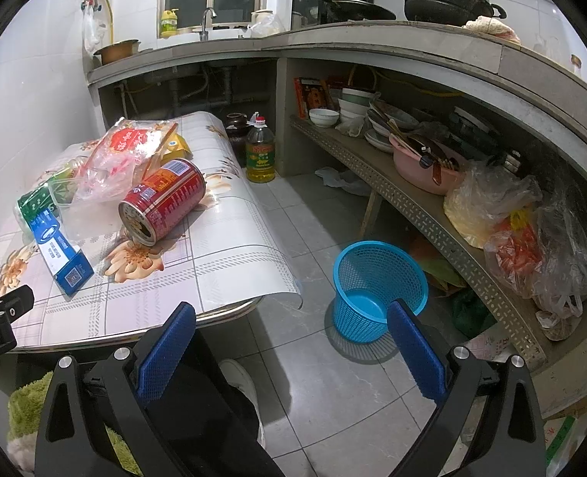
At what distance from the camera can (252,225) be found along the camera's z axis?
27.0cm

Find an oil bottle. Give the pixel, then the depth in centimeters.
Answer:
[260, 154], 115.0 centimeters

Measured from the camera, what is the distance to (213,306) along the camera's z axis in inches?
7.13

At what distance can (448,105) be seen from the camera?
639 mm

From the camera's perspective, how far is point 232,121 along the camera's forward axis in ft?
3.916

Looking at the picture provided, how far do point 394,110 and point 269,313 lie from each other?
0.834 metres

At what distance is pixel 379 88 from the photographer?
1031 millimetres

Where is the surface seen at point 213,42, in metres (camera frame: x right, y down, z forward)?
(-0.391, -0.976, 0.816)

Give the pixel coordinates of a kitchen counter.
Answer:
(369, 39)

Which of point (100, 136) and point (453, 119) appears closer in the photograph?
point (453, 119)

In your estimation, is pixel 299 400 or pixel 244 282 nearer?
pixel 244 282

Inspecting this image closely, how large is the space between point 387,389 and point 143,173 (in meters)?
0.743

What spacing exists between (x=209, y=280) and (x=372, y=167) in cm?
60.1

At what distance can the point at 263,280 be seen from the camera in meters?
0.207

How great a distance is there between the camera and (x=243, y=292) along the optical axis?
192 mm

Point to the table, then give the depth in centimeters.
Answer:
[215, 261], 21.6 centimeters

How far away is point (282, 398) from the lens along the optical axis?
51.8cm

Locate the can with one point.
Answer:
[160,199]

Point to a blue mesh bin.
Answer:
(376, 284)

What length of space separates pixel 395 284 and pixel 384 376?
11.08 inches

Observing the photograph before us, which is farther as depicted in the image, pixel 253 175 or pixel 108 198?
pixel 253 175

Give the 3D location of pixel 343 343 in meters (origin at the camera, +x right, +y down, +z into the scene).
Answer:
(0.150, 0.309, 0.640)
